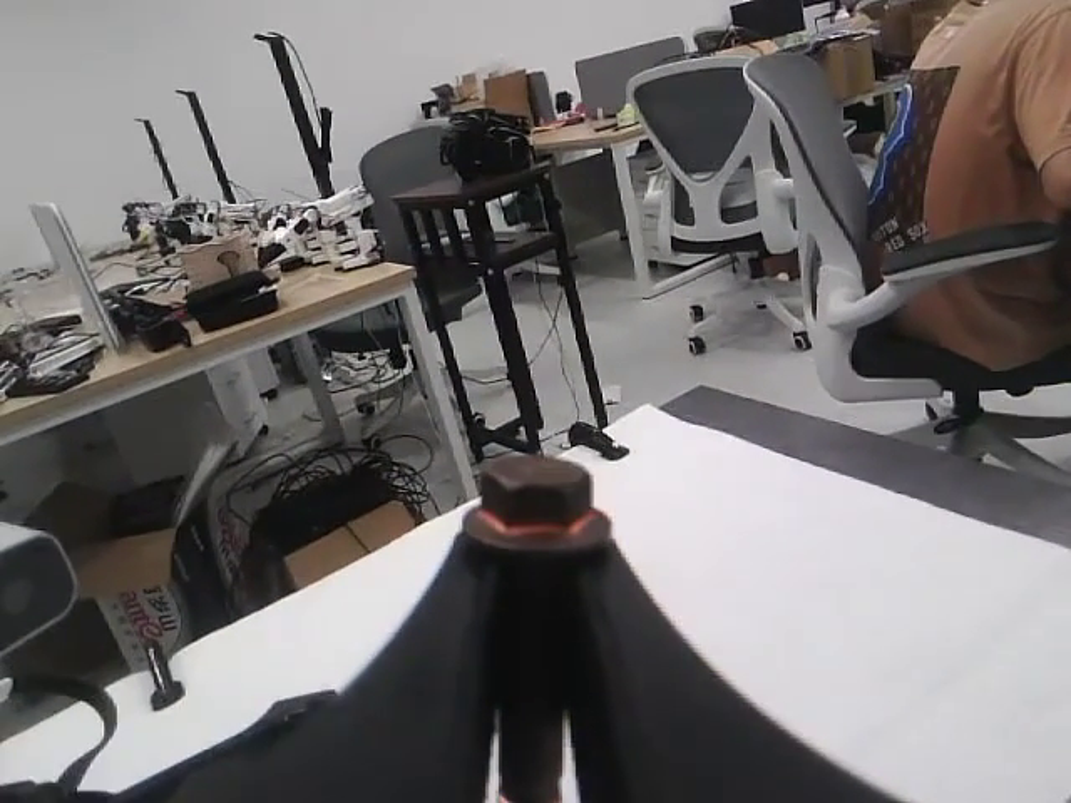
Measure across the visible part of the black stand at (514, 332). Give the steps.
Real size ≈ 70.1 cm
Edges: (471, 182), (541, 425)
Size in the image = √((541 - 471)² + (425 - 182)²) = 253 px
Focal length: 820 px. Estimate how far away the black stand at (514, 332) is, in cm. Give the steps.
Depth = focal length · real size / size in the image = 820 · 70.1 / 253 = 227.2 cm
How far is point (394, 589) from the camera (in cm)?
63.8
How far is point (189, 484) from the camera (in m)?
1.878
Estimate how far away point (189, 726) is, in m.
0.546
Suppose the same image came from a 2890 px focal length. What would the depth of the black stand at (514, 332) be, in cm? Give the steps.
Depth = focal length · real size / size in the image = 2890 · 70.1 / 253 = 800.7 cm
